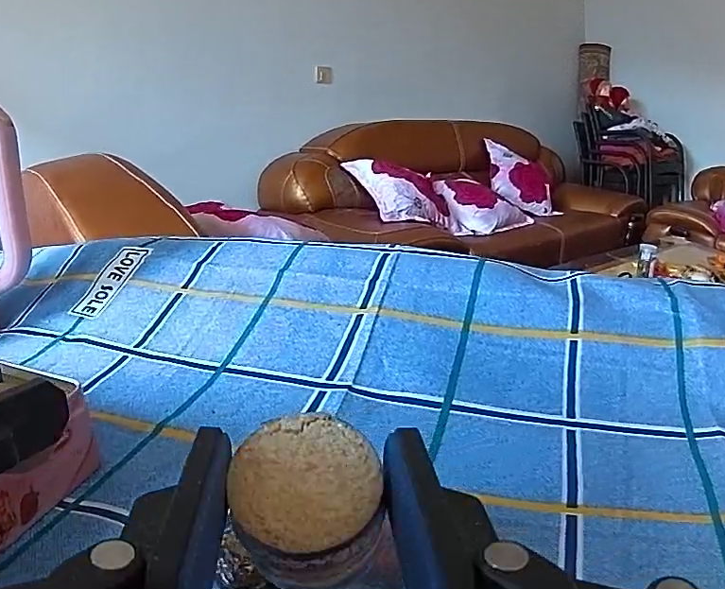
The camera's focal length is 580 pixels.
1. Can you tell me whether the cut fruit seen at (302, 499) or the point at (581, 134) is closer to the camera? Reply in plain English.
Of the two, the cut fruit seen at (302, 499) and the point at (581, 134), the one nearest the camera is the cut fruit seen at (302, 499).
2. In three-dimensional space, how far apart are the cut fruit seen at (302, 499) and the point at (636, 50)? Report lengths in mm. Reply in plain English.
The actual distance between the cut fruit seen at (302, 499) and the point at (636, 50) is close to 4688 mm.
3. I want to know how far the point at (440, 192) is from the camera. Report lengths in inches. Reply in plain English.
From where the picture was taken, the point at (440, 192) is about 102.4 in away.
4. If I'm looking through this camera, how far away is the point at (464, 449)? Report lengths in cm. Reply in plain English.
The distance from the camera to the point at (464, 449) is 30.8 cm.
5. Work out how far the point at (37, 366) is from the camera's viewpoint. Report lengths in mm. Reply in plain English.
The point at (37, 366) is at a depth of 387 mm.
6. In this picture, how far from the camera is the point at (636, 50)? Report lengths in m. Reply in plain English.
Along the camera's viewing axis, the point at (636, 50) is 3.823 m out.
